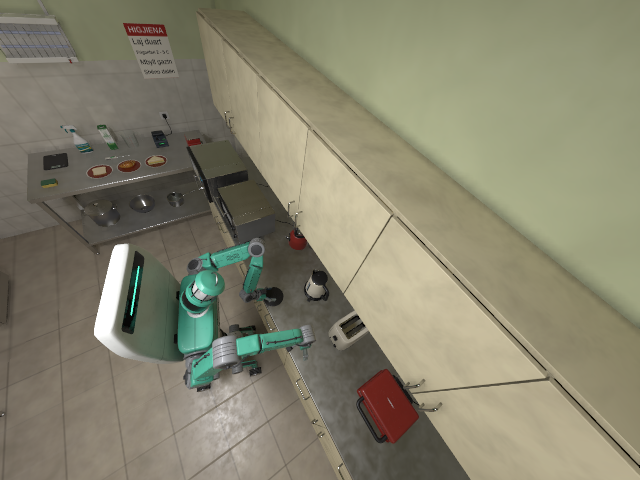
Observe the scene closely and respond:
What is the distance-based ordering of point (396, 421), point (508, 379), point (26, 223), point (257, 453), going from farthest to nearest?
point (26, 223) > point (257, 453) > point (396, 421) > point (508, 379)

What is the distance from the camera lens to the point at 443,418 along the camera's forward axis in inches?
33.18

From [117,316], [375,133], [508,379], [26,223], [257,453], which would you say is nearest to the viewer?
[508,379]

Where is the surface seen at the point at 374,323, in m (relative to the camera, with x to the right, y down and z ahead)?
(0.241, 0.369, 1.020)

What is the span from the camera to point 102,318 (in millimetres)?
749

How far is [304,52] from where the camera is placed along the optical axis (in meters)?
1.286

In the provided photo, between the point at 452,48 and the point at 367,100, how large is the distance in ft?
1.276

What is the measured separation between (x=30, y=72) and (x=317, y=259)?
8.857 feet

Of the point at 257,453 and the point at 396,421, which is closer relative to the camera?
the point at 396,421

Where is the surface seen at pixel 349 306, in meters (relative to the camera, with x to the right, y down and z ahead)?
(0.227, 0.513, 1.782)

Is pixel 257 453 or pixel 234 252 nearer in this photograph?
pixel 234 252

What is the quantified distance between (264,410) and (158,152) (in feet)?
8.993

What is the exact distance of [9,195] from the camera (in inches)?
90.60

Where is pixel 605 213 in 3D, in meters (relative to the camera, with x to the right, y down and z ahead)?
(0.695, -0.065, 0.563)

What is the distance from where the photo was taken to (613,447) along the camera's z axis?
1.424 ft

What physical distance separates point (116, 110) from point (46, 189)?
94.7 cm

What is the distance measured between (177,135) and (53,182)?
1170 mm

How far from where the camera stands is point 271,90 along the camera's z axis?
1.059 m

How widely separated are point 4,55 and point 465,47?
9.934ft

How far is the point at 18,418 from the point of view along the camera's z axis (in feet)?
5.820

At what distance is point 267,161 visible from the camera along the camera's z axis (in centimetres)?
142.0

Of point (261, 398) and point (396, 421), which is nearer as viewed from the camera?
point (396, 421)

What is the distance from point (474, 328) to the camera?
1.952 ft
